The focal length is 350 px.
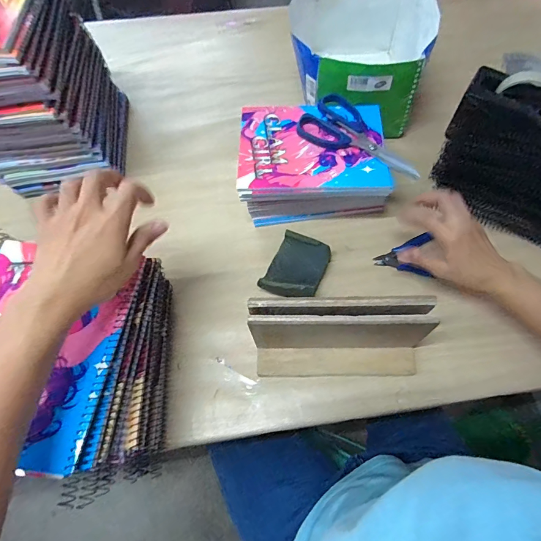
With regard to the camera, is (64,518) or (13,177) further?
(64,518)

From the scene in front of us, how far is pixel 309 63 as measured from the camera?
518 millimetres

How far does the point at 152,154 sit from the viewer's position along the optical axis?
0.62m

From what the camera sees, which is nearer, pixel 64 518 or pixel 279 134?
pixel 279 134

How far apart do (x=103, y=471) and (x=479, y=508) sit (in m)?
0.29

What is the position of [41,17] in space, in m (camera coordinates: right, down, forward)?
(-0.267, -0.298, 0.432)

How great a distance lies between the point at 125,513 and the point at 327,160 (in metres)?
1.31

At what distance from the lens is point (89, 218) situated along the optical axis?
1.034ft

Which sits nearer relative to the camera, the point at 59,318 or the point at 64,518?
the point at 59,318

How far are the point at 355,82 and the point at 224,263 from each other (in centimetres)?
32.3

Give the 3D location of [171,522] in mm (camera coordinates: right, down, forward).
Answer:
(-315, 813, 1174)

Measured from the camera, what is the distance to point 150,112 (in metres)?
0.67

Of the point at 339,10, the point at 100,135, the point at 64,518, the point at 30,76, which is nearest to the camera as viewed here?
the point at 30,76

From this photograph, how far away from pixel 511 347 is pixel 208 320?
400 millimetres

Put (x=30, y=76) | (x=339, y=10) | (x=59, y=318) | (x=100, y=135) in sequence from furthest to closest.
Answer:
(x=339, y=10) → (x=100, y=135) → (x=30, y=76) → (x=59, y=318)

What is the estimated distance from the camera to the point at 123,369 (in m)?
0.34

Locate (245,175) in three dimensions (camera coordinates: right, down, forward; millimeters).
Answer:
(-32, -125, 465)

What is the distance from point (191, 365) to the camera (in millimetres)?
462

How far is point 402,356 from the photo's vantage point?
0.43 meters

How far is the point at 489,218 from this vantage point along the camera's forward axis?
0.52 metres

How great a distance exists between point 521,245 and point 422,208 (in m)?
0.21

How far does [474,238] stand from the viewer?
1.322 ft

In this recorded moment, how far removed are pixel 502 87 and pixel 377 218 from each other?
0.941 ft
